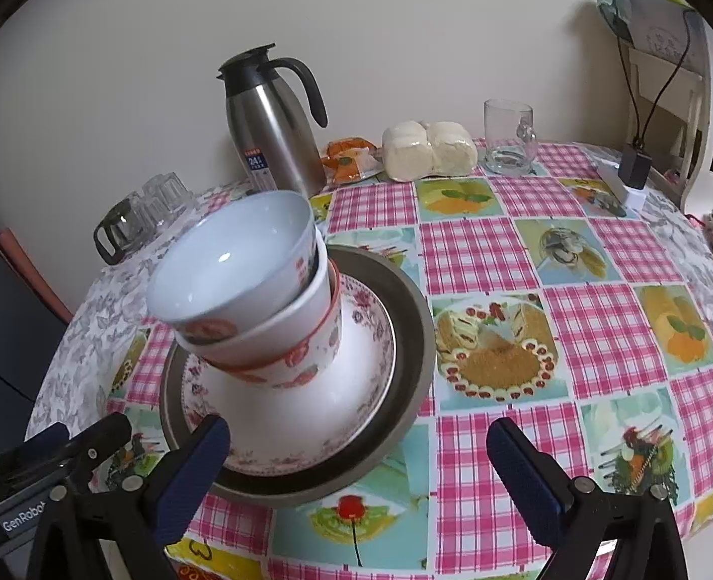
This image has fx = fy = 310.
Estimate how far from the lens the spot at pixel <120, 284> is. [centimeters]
49.5 cm.
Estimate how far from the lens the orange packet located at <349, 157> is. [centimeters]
47.7 cm.
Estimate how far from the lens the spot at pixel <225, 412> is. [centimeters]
21.7 cm.
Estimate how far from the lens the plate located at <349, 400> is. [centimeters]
20.7 cm.
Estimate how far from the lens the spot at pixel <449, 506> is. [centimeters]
16.8 cm.
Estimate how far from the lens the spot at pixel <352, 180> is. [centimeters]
48.1 cm.
